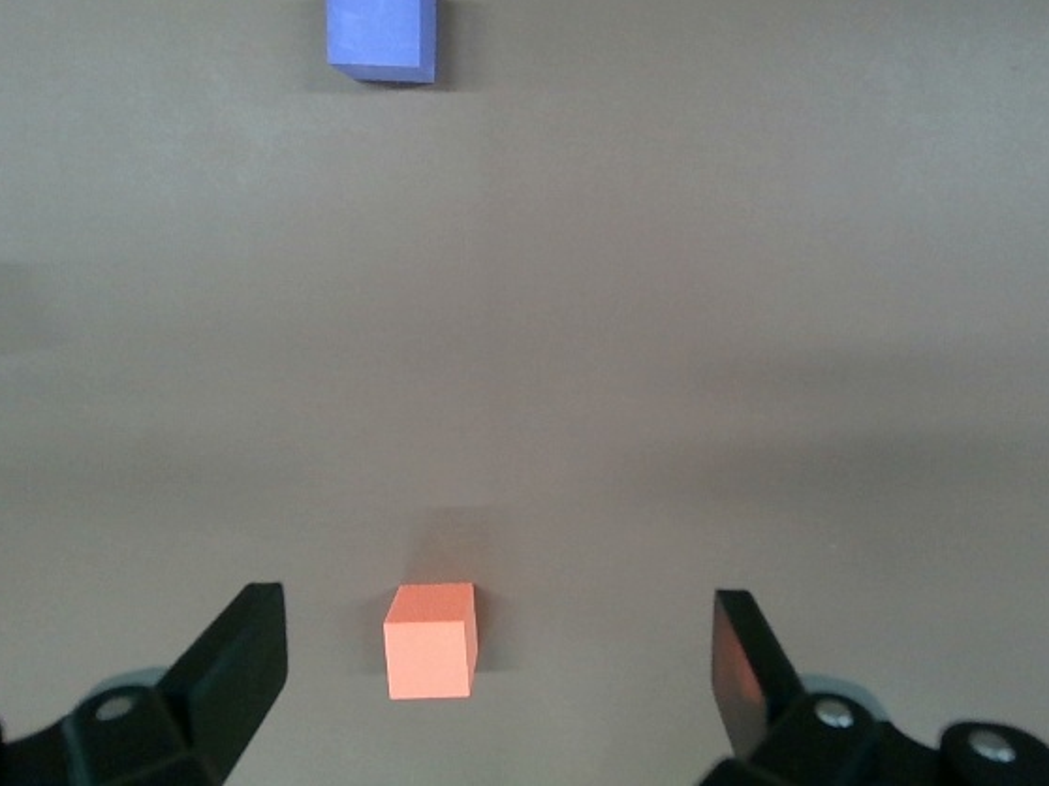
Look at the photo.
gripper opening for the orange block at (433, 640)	7.1 centimetres
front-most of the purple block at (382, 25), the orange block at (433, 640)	the purple block
